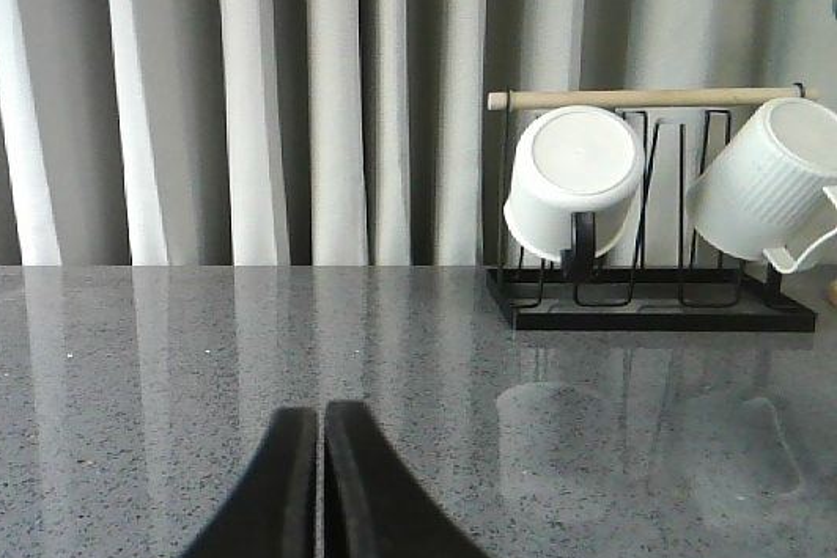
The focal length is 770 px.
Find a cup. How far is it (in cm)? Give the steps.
Position in the image: (762, 203)
Opposite edges: (761, 106), (761, 260)
Size in pixels = 260 − 106 = 154 px
Physical size ≈ 11.8 cm
Distance = focal length × physical size ÷ size in pixels = 770 × 11.8 ÷ 154 = 59.0 cm
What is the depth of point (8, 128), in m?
0.77
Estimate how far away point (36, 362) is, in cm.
55.2
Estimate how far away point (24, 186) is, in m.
0.78
